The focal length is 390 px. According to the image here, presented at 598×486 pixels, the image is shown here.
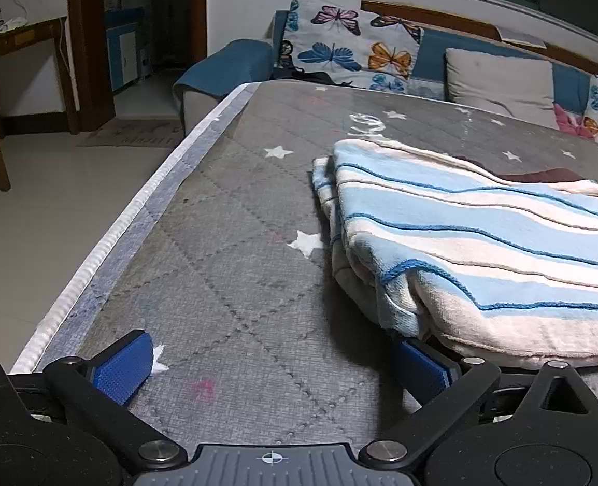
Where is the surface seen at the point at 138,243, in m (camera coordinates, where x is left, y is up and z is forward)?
(0.095, 0.000, 0.217)

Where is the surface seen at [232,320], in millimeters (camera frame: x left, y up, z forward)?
(31, -36, 177)

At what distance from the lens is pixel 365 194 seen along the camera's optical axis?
8.75 inches

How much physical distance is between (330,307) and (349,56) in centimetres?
160.2

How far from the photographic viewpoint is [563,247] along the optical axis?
22.0 centimetres

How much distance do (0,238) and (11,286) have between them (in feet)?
1.15

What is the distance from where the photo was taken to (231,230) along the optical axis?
0.23 m

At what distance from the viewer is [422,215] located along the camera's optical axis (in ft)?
0.70

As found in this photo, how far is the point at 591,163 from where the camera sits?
0.41 m

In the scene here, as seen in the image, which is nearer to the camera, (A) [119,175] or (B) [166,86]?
(A) [119,175]

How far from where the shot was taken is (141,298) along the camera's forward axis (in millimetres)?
182

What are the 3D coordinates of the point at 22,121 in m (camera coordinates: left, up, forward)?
(1.887, 0.853, 2.086)

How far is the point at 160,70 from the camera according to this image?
3.24m

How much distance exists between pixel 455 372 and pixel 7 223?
1799 millimetres

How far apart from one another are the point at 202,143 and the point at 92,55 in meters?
2.25

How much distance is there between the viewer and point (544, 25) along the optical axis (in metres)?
1.96

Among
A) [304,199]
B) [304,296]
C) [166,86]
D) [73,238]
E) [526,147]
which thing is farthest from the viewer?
[166,86]

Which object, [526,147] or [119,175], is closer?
[526,147]

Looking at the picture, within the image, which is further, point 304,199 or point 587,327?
point 304,199

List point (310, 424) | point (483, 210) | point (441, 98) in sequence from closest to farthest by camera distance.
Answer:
point (310, 424), point (483, 210), point (441, 98)

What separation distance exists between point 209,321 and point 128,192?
156.5cm

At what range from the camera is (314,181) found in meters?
0.28

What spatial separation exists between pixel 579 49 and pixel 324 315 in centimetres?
308.0
